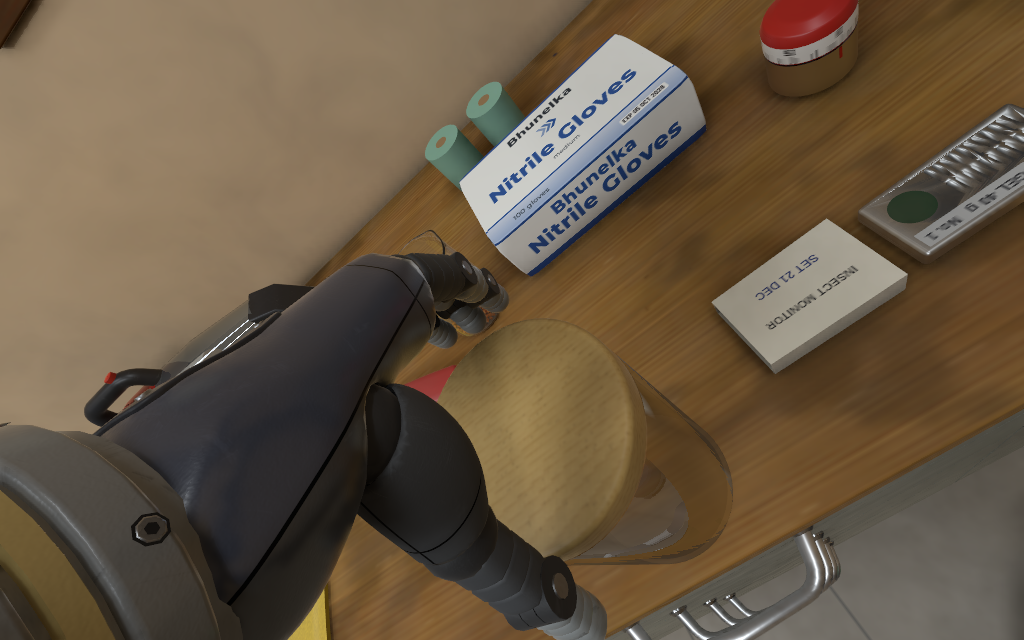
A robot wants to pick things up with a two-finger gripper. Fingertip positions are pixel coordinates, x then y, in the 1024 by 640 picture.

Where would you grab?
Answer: [[759, 262], [852, 344]]

